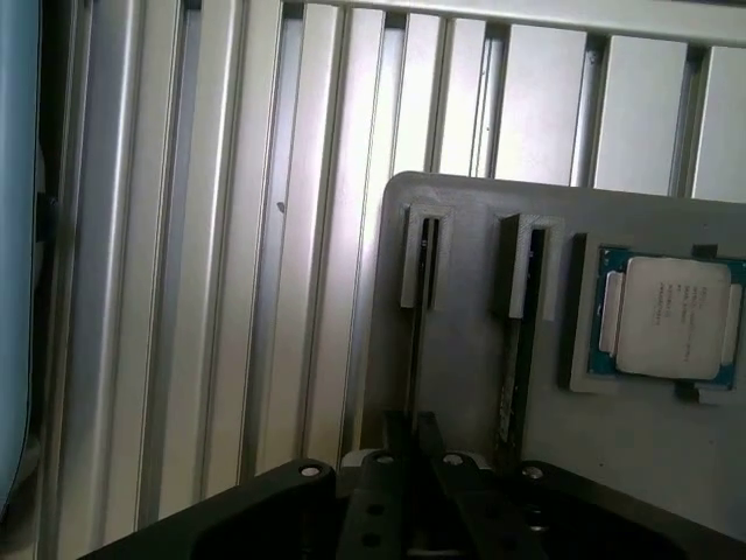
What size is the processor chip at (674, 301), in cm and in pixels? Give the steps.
True size ≈ 4.2 cm
Opposite edges: (666, 376), (680, 259)
Size in the image = √((680 - 666)² + (376 - 259)²) = 118 px
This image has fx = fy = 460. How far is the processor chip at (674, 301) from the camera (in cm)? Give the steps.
Depth = focal length · true size / size in the image = 460 · 4.2 / 118 = 16.4 cm
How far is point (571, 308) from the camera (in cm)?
17.2
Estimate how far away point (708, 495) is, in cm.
17.6
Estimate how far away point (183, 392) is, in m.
0.182
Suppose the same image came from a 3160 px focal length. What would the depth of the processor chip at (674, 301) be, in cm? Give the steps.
Depth = focal length · true size / size in the image = 3160 · 4.2 / 118 = 112.5 cm
